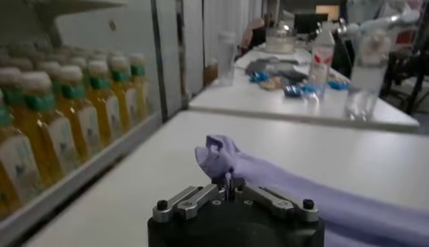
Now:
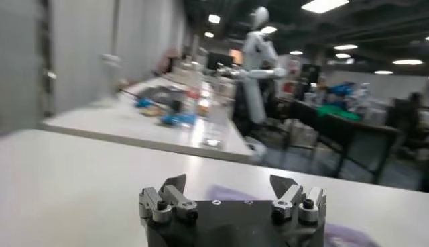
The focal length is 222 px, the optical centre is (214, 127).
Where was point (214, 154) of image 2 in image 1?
[364, 125]
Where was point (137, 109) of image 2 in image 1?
[255, 83]
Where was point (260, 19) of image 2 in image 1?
out of view
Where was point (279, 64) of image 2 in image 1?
[407, 6]
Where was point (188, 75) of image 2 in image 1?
[282, 43]
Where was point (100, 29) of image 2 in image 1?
[192, 12]
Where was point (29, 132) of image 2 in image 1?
[184, 114]
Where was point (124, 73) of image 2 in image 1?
[213, 52]
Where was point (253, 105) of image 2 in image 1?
hidden
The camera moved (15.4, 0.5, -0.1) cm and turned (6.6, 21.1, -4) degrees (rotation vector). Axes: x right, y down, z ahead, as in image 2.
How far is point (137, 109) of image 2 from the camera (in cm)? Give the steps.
Same point in image 1: (255, 83)
Lens distortion: small
Corrected for the turn = (255, 83) rotated by (-6.6, -21.1, 4) degrees = (174, 109)
Shift in x = 174 - 137 = 37 px
Pixels from centre = 174 - 214 = -40 px
Depth = (focal length · move right - pixels from centre · move ahead) / shift = (222 · 15.4 - (-40) · (-0.1)) / 37 = (3418.8 - 4) / 37 = 3414.8 / 37 = 92.3 cm
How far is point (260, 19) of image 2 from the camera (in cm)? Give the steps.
Same point in image 1: out of view, so can't triangulate
Depth by eye ≈ 209.2 cm
